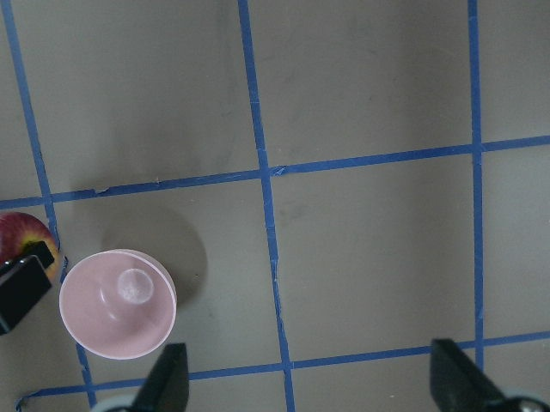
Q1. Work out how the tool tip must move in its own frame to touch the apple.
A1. The apple is 243 millimetres left, 17 millimetres up and 198 millimetres forward.

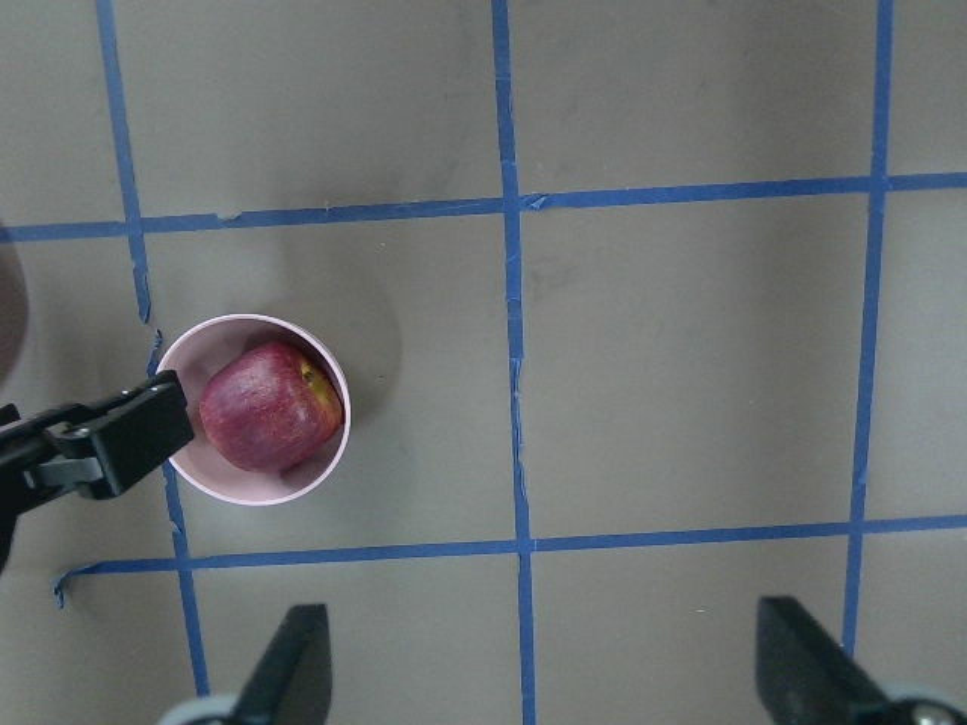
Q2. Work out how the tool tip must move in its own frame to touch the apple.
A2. The apple is 143 millimetres left, 6 millimetres up and 256 millimetres forward.

